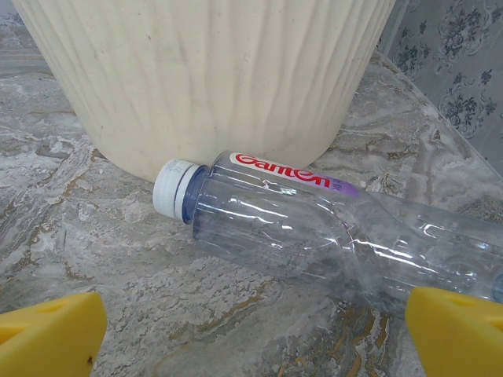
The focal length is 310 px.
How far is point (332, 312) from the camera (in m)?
0.159
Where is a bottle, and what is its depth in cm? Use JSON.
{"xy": [297, 225], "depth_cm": 14.9}
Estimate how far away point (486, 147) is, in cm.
30.9
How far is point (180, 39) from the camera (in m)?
0.119
